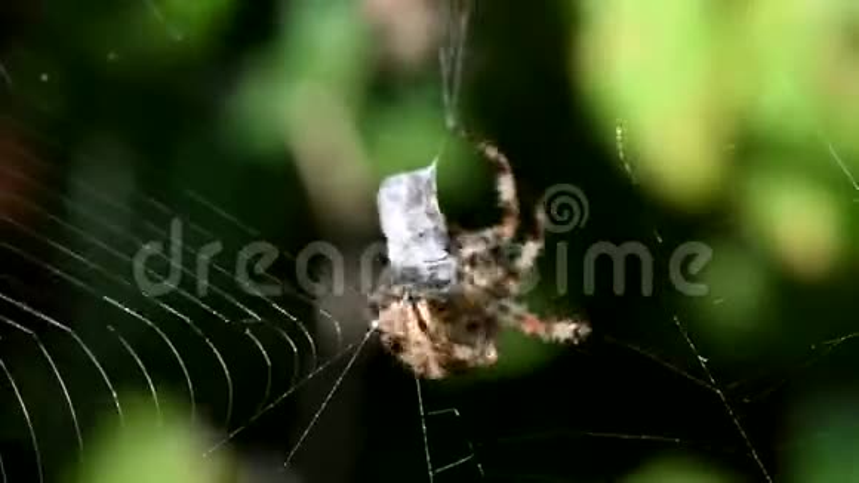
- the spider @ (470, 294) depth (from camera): 7.4 inches
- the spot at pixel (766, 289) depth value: 7.3 inches
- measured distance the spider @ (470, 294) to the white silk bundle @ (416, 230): 0.4 inches
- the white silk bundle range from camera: 7.3 inches
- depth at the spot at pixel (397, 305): 7.4 inches
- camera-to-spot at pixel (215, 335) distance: 7.5 inches
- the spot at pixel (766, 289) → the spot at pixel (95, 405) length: 2.8 inches
